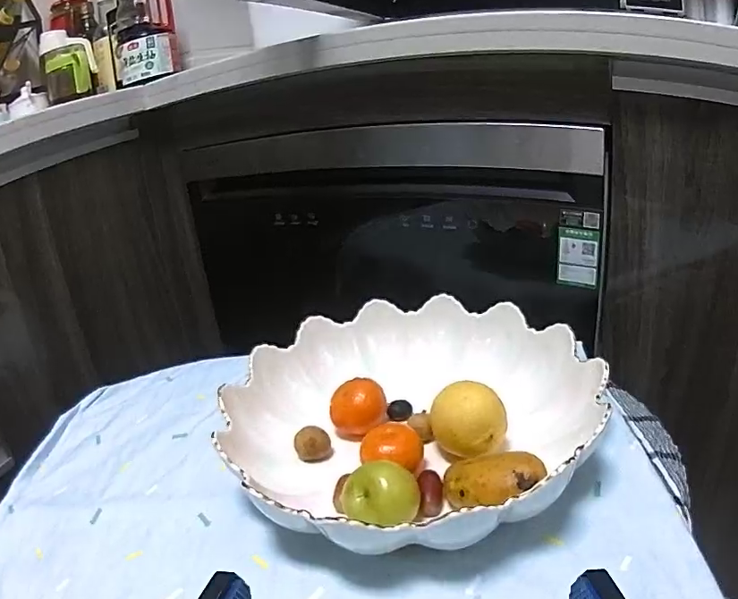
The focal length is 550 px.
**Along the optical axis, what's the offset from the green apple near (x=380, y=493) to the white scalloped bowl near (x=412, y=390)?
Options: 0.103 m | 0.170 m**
0.170 m

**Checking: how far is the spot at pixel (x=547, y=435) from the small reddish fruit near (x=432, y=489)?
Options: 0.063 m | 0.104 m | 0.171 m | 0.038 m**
0.104 m

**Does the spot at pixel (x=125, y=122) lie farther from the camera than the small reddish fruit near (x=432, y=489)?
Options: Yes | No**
Yes

